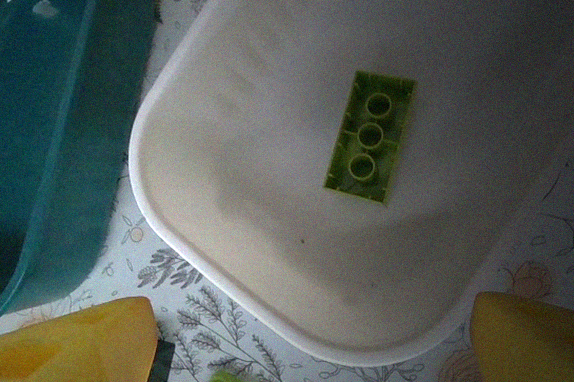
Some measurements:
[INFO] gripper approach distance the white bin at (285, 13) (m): 0.179
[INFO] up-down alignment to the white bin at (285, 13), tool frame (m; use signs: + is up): +0.048
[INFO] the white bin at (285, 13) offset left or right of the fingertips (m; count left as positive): +0.013
